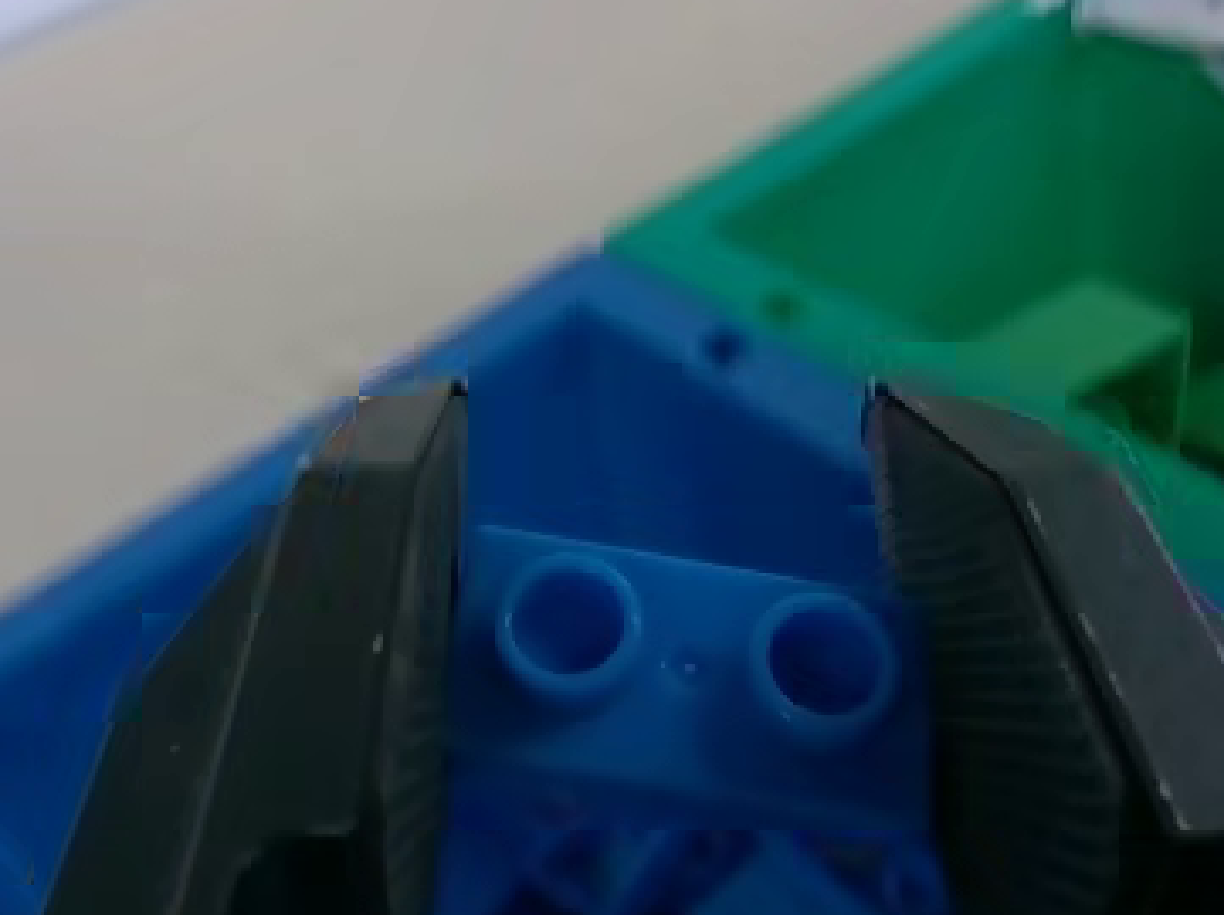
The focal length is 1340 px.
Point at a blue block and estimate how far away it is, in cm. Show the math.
Pixel: (669, 689)
Endpoints: (672, 818), (717, 568)
Apparent span = √((717 - 672)² + (818 - 568)²) = 254 px
Actual span ≈ 1.6 cm
Distance = focal length × actual span / apparent span = 1340 × 1.6 / 254 = 8.4 cm
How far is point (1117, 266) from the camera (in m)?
0.26
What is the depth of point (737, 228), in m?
0.20
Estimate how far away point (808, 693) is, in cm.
8.5
